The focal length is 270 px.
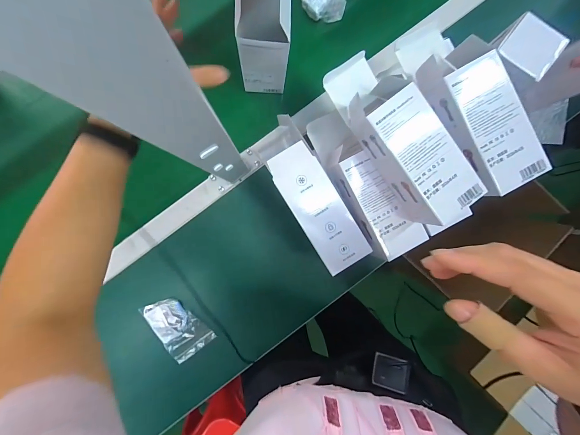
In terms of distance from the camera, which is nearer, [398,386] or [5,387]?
[5,387]

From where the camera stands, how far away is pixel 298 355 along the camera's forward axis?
1.918 feet

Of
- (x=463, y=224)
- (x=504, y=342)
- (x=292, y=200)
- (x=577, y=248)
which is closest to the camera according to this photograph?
(x=504, y=342)

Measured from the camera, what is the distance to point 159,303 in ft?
1.702

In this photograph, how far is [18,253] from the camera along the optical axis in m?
0.246

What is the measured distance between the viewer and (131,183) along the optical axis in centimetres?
52.4

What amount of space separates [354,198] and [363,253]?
0.273ft

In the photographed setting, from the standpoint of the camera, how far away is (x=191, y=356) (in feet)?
1.758

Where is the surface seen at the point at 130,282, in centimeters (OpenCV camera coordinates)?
(-29.0, 11.9, 50.0)

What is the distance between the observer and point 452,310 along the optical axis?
0.601ft

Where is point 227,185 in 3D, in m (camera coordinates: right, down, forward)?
(-0.120, -0.061, 0.522)

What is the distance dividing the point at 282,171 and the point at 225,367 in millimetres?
421

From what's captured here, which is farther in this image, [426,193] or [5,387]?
[426,193]

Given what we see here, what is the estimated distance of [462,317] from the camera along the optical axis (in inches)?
7.01

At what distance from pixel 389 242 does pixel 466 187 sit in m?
0.120

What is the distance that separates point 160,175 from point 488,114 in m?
0.558

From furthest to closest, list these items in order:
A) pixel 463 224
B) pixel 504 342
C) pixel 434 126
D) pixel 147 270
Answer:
pixel 463 224, pixel 147 270, pixel 434 126, pixel 504 342

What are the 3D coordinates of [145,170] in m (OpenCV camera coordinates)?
(-0.283, -0.091, 0.538)

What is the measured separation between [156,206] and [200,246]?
0.445 ft

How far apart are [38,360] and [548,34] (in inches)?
26.76

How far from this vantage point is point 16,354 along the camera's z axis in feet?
0.732

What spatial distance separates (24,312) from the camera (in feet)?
0.771
